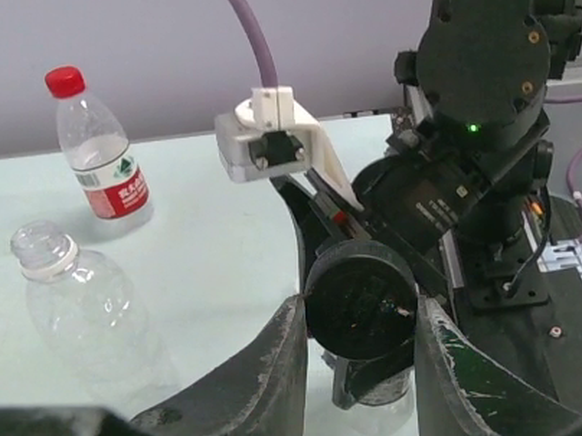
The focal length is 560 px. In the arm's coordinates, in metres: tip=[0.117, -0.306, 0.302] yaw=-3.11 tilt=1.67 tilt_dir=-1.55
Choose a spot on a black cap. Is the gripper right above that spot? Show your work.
Black cap: at (359, 302)
Spot straight below the gripper: (363, 311)
Offset right in the picture ≈ 0.001 m
Offset up in the picture ≈ -0.004 m
Picture right, in the arm's axes = (cos(yaw), sin(yaw)) = (cos(-3.11), sin(-3.11)) = (-1.000, -0.032)
Picture up, in the arm's axes = (-sin(yaw), cos(yaw)) = (0.032, -1.000)
Move = offset right × picture right + offset up × picture up = 0.001 × (-1.000, -0.032) + (-0.004) × (0.032, -1.000) = (-0.001, 0.004) m
Target = tip + move = (0.117, -0.306) + (-0.001, 0.004) = (0.116, -0.302) m
Distance to move = √((-0.001)² + 0.004²) = 0.004 m
Lined up (within 0.02 m)? 0.004 < 0.02, so yes
